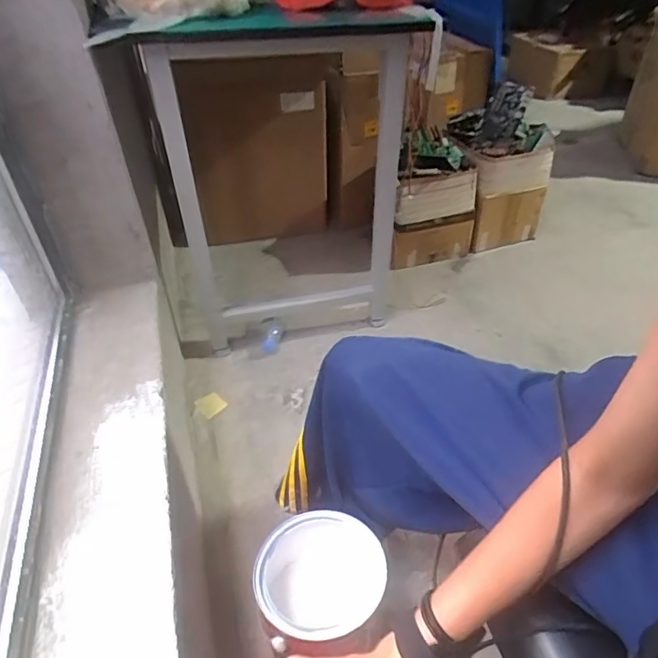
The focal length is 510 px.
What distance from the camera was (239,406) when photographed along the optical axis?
1228 mm

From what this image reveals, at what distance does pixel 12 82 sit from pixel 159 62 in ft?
0.761

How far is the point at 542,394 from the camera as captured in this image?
0.464m

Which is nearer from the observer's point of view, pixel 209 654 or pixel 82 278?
pixel 209 654

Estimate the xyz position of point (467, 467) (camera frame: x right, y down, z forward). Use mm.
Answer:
(128, 128, 460)

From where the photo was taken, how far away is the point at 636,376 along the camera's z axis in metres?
0.305

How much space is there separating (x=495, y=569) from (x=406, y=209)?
123.7 cm

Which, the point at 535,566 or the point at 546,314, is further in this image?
the point at 546,314

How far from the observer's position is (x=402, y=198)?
4.714ft

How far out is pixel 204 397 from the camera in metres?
1.259

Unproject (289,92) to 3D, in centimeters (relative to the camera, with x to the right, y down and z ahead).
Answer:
(-10.6, -64.3, 144.5)

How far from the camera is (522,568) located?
373 mm

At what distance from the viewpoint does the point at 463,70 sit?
1.739m

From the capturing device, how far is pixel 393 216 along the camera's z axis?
1.411 meters

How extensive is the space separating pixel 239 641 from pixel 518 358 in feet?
3.132

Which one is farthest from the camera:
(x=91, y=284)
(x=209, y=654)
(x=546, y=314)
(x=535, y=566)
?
(x=546, y=314)

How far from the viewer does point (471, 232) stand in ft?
5.402

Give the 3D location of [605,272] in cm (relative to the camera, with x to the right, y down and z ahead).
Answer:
(85.6, -17.5, 155.0)

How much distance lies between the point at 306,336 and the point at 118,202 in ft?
1.993

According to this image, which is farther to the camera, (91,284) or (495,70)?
(495,70)

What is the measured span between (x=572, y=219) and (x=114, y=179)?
1.591 metres

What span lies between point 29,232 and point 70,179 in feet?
0.369

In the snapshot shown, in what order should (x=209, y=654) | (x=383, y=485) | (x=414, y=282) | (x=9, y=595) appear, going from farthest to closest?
(x=414, y=282)
(x=209, y=654)
(x=383, y=485)
(x=9, y=595)
